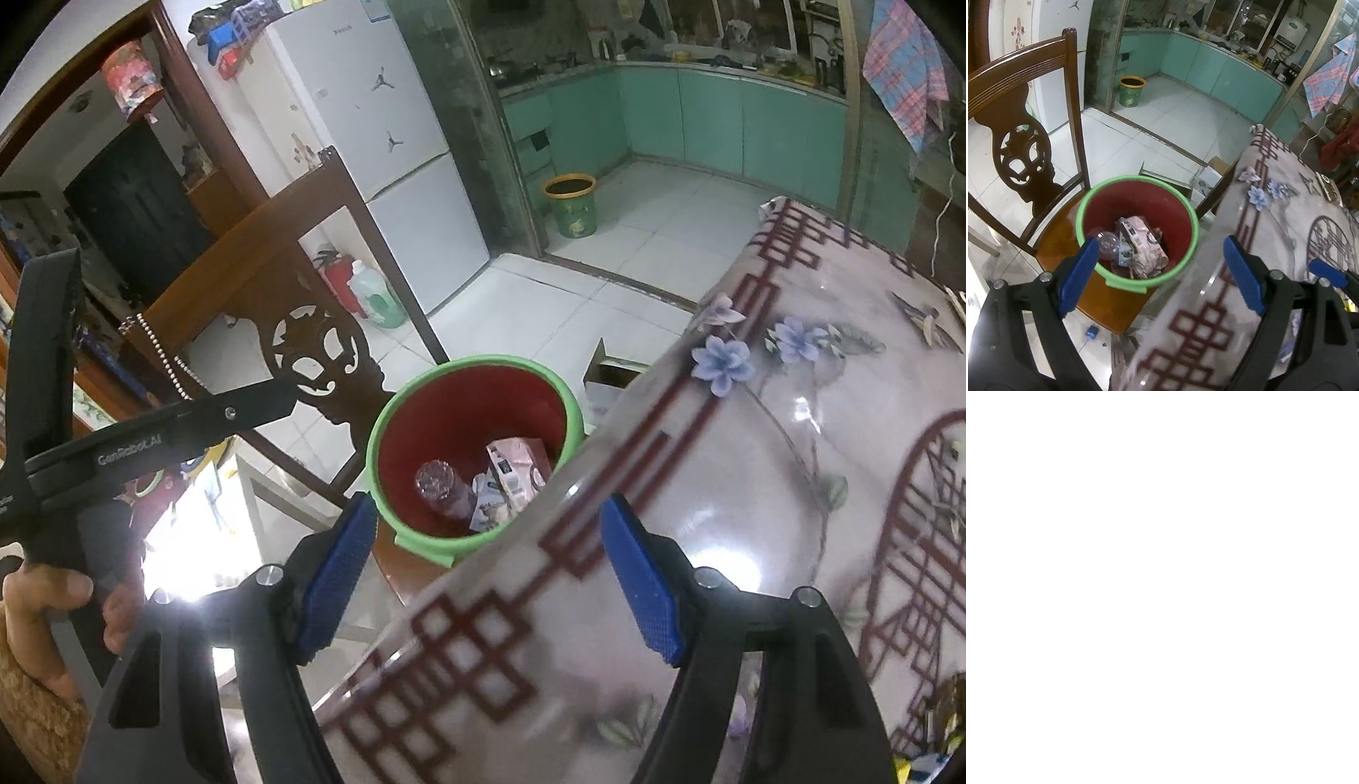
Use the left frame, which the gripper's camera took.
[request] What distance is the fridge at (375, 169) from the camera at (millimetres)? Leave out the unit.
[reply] 1206
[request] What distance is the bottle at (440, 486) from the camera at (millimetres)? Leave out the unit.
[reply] 466
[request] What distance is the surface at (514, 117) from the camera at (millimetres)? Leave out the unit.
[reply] 1470
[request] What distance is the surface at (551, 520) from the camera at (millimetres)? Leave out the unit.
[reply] 253
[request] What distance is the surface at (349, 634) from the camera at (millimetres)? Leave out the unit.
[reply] 748
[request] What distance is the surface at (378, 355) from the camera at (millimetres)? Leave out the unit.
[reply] 1659
